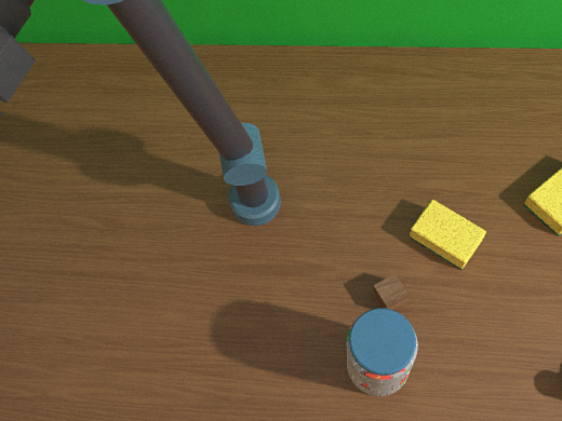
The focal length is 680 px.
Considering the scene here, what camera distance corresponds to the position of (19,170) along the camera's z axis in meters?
1.112

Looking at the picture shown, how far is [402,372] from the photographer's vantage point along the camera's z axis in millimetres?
803

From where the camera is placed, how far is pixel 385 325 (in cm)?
80.8

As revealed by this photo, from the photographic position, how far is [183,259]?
102.2 centimetres

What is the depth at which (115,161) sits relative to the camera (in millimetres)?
1102

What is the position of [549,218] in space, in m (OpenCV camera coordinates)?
(0.380, 0.011, 0.968)

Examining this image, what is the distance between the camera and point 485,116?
107.4 centimetres

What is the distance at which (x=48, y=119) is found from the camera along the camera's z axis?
114.8 cm

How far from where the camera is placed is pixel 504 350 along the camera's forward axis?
925 mm

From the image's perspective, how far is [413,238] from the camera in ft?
3.253
